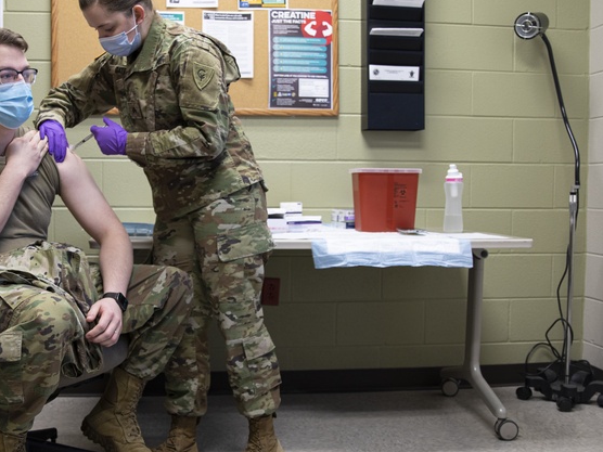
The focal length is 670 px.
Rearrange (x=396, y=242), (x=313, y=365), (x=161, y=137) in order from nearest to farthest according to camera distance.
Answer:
(x=161, y=137)
(x=396, y=242)
(x=313, y=365)

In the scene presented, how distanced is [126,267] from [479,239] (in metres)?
1.21

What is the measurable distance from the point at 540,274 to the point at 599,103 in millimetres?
753

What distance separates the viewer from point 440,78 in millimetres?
2894

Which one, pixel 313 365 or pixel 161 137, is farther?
pixel 313 365

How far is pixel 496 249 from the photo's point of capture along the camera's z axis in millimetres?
2950

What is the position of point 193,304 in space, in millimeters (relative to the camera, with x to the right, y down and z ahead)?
(-315, 228, 1942)

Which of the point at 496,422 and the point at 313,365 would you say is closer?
the point at 496,422

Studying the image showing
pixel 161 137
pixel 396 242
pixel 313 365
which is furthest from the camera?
pixel 313 365

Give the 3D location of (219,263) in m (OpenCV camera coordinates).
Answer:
(-0.24, 0.11, 1.95)

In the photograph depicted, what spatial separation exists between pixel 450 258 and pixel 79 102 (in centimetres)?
128

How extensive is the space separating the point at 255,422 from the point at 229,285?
16.1 inches

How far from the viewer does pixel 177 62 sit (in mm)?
1891

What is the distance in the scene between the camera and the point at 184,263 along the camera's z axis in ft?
6.56

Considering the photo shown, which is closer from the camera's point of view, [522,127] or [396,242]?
[396,242]

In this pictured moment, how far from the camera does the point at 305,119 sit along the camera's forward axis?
2.76m

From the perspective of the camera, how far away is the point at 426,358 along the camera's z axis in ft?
9.69

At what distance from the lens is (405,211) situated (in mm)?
2507

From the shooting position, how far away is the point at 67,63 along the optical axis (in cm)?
254

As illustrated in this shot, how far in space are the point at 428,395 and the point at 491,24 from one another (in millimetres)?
1569

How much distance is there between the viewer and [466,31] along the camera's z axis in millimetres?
2916

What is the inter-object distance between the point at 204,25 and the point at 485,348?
180cm

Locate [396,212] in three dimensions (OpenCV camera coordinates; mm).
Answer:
(338, -47, 2497)
